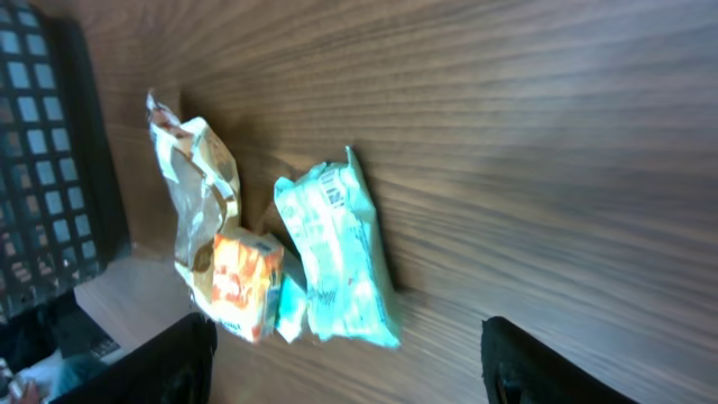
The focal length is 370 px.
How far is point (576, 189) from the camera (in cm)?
16.5
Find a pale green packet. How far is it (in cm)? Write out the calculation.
Location: (325, 207)
Endpoints: (314, 168), (362, 338)
Size in the image = √((362 − 314)² + (338 − 168)²) = 177 px
Real size ≈ 11.2 cm
Distance = focal length × real size ÷ size in the image = 370 × 11.2 ÷ 177 = 23.4 cm
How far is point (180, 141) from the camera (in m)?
0.28
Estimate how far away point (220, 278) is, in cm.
27.1
